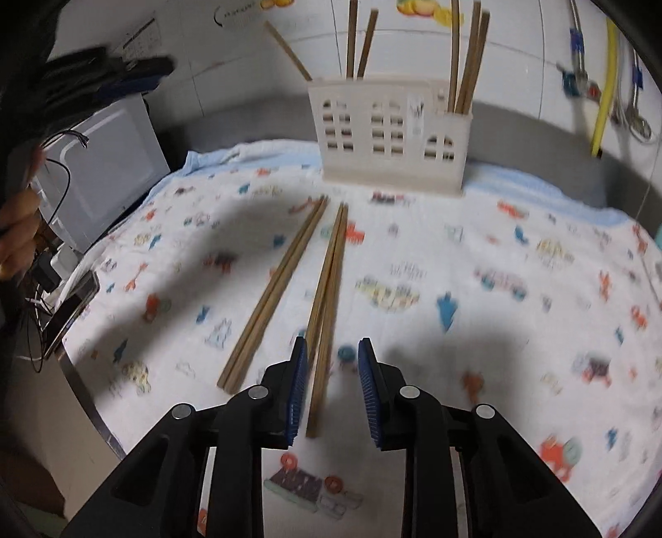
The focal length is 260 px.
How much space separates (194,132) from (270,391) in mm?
608

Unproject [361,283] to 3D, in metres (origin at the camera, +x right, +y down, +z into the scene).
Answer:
(0.026, 0.002, 0.211)

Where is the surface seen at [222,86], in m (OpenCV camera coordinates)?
(-0.223, -0.403, 0.375)

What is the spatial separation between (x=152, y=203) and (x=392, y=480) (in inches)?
22.26

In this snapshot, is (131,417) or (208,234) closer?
(131,417)

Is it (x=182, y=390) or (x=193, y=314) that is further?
(x=193, y=314)

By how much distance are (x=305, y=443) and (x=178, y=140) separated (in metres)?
0.672

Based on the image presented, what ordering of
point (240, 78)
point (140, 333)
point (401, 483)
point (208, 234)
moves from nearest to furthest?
point (401, 483)
point (140, 333)
point (208, 234)
point (240, 78)

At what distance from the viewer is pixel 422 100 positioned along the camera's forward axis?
0.675ft

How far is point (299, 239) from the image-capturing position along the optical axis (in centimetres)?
25.4

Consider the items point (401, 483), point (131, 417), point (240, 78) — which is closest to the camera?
point (401, 483)

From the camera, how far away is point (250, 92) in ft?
1.242

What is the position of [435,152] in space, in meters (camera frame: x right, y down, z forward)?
(0.122, -0.150, 0.252)

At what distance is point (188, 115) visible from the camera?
0.444 m

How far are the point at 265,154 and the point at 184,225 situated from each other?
0.203 m

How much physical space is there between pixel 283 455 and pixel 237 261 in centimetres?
18.7

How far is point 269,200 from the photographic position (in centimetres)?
32.3

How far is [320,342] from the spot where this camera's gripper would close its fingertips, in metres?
0.048

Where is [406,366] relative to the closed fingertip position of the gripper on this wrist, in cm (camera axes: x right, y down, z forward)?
(5.0, 2.0, 3.0)

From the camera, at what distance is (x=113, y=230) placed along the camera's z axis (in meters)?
0.380

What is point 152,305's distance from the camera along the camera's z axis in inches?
8.85

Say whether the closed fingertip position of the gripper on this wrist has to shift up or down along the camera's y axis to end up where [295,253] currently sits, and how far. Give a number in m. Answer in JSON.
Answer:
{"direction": "up", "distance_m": 0.063}

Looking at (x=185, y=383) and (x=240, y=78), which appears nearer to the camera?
(x=185, y=383)

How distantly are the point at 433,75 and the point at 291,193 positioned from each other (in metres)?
0.293

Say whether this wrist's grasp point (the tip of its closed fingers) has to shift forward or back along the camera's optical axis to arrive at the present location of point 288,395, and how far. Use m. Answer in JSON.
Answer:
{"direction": "back", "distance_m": 0.050}

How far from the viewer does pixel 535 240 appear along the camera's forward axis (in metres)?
0.218

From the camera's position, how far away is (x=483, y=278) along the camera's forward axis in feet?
0.645
